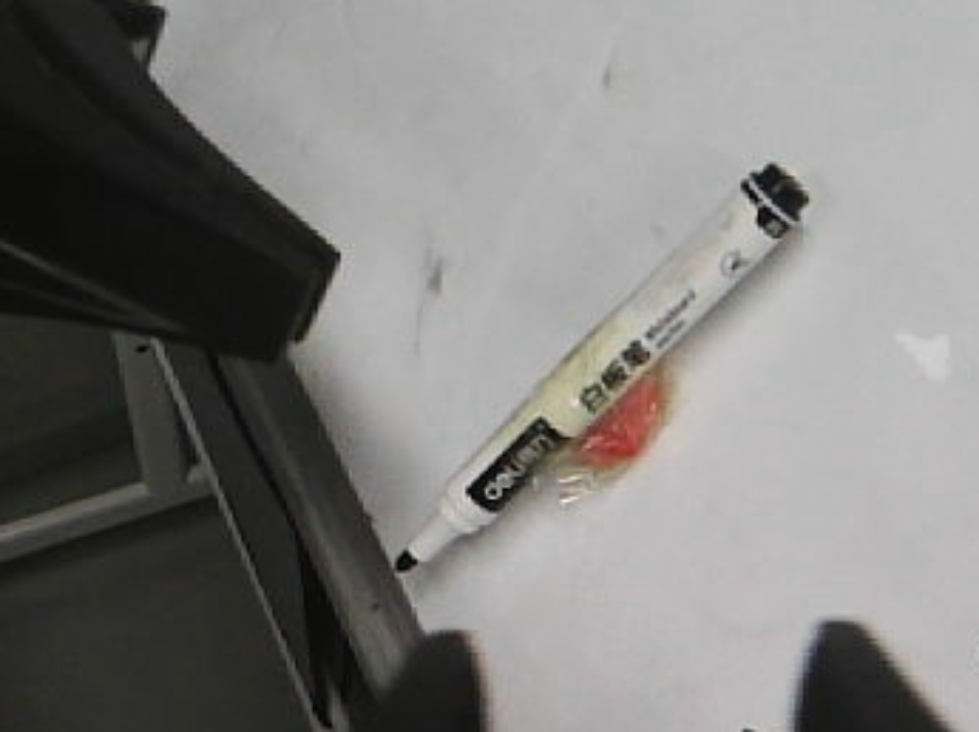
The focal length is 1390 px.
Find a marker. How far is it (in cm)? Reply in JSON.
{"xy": [753, 222], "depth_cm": 30.5}
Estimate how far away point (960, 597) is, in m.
0.282
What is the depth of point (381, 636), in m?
0.365
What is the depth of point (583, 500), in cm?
34.2
